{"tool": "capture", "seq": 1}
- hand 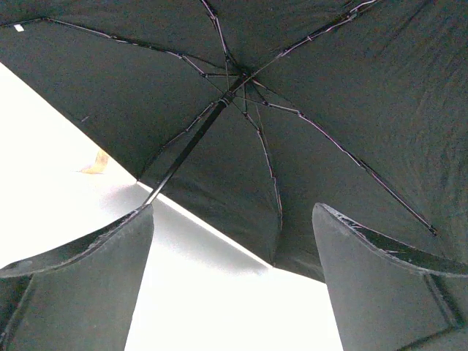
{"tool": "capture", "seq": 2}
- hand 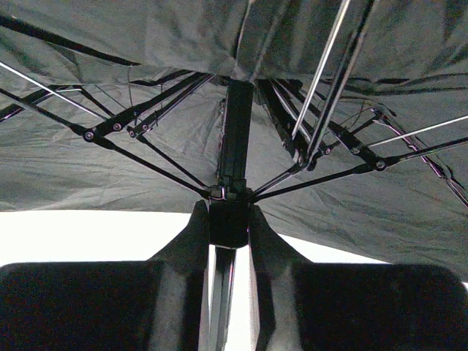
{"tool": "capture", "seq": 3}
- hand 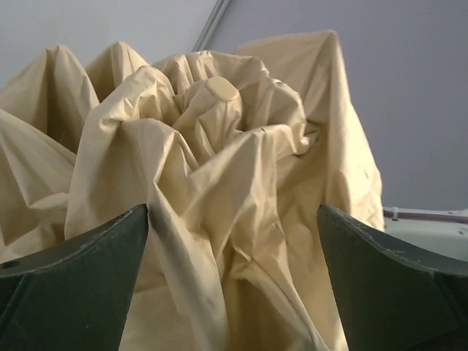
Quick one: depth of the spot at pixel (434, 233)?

369 mm.

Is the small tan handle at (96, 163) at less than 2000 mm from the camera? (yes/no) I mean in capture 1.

Yes.

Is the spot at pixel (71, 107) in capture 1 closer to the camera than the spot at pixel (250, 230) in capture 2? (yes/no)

No.

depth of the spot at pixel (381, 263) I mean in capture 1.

79 mm.

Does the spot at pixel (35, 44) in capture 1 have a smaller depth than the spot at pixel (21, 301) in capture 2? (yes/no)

No.

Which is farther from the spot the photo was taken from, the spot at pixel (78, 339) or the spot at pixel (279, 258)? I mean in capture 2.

The spot at pixel (279, 258).

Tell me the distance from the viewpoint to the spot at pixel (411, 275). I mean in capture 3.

70 mm.

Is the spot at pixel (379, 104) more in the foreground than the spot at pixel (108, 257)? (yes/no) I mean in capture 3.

No.

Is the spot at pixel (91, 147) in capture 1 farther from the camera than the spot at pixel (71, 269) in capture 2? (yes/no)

Yes.

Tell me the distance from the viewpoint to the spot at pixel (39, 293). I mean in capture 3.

67 mm.

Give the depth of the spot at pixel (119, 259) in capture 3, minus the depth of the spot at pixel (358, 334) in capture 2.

82 mm.

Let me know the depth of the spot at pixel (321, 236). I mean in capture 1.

136 mm.

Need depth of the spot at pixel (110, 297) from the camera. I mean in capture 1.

99 mm.

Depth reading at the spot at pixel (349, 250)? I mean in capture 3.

108 mm.

